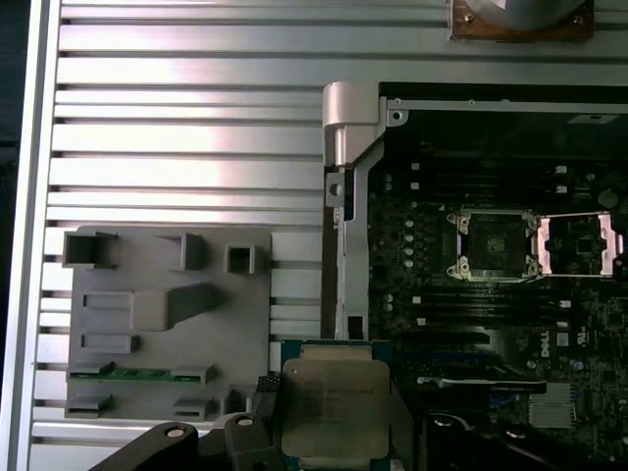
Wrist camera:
### Does the point at <612, 170> appear deeper in the image than the cpu at <334, 413>?
Yes

### How far back from the lens is the point at <601, 380>? (in mm) No need to be exact.
Somewhere near 391 millimeters.

### What's the camera depth reading for the point at <246, 29>? (in mm) No need to be exact.
It's about 448 millimeters away.

### Measure the straight-line distance from the cpu at <334, 413> to the point at <455, 240>. (in mm) No need to be exact.
They're about 294 millimeters apart.

